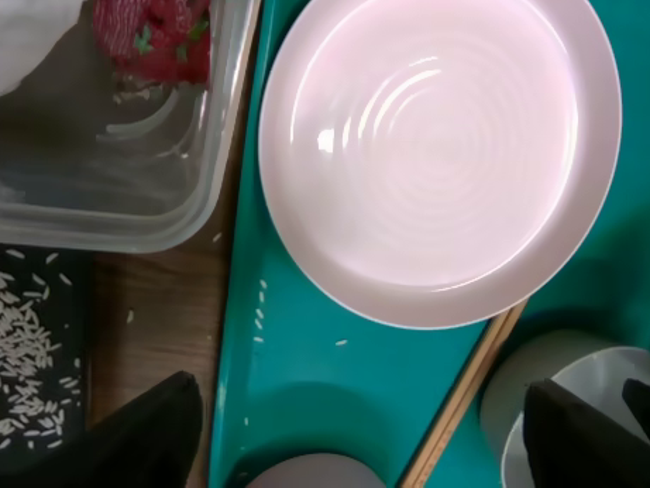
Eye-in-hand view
Tell me whether the white plate at (440,113) is left or right of the end effector. Reply in plain English.
Right for the white plate at (440,113).
Report the white plate at (440,113)'s offset above or below the gripper's aim line in the gripper frame. Reply in plain English.
0.03m up in the tool frame.
The white plate at (440,113) — depth? Reply in plain English.
About 0.23m.
